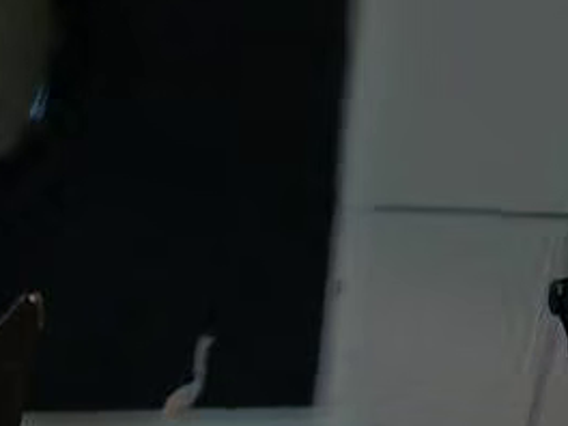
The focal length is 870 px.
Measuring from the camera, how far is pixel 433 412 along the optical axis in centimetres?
73.2

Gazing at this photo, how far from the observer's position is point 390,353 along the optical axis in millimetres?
707

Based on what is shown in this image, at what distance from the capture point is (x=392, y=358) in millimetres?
709

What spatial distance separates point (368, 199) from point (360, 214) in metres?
0.013

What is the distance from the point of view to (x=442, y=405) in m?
0.731

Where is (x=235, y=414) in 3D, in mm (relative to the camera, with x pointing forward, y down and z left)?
(698, 160, 39)

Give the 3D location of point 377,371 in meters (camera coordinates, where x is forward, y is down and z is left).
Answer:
(0.707, 0.126, -0.074)

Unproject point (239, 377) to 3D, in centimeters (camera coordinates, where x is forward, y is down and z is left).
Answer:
(68.8, 12.9, 3.5)

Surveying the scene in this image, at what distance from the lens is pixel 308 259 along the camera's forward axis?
26.65 inches

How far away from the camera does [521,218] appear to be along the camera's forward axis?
0.710 meters

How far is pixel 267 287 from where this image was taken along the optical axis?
0.674m

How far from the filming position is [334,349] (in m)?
0.699

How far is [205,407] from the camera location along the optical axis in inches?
27.27
